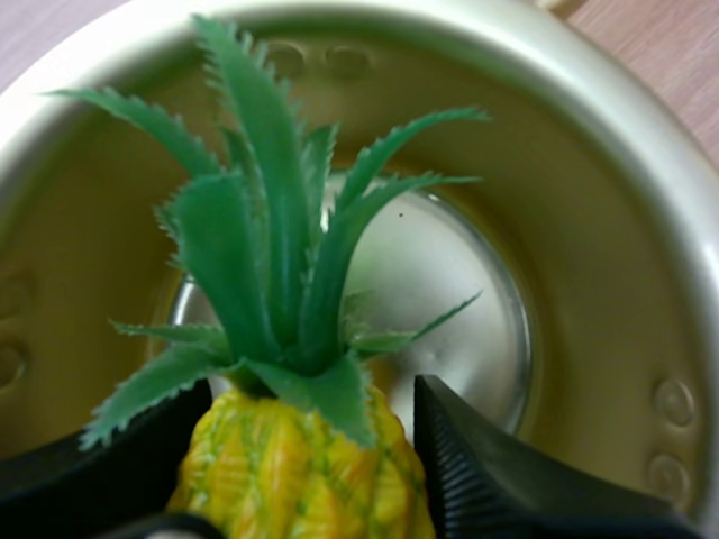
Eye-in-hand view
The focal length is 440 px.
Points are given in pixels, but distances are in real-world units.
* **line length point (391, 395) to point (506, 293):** 0.052 m.
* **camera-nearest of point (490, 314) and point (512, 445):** Point (512, 445).
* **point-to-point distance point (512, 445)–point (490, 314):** 0.076 m.
